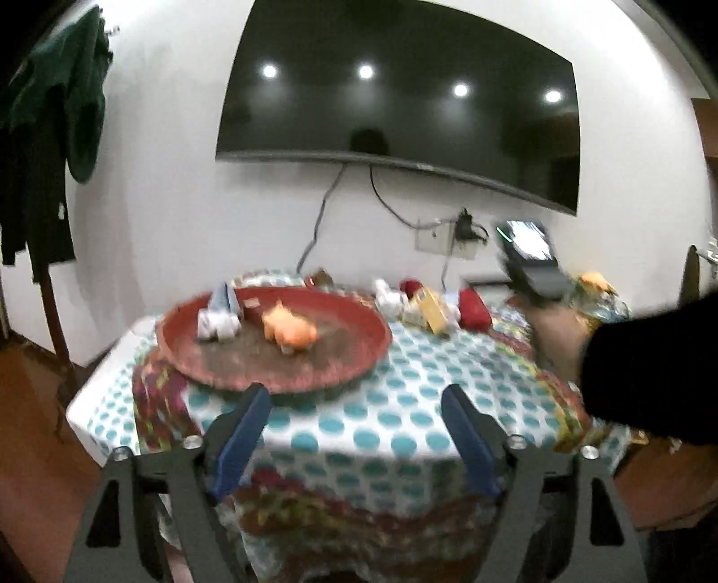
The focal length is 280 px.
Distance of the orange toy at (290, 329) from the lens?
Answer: The depth is 350 millimeters.
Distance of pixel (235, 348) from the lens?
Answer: The depth is 355 millimeters.
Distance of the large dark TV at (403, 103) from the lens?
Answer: The depth is 473 millimeters.
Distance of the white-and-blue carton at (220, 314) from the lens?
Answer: The depth is 364 millimeters.
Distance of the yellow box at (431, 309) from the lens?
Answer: The depth is 460 millimeters.
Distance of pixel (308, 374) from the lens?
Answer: The depth is 323 millimeters.
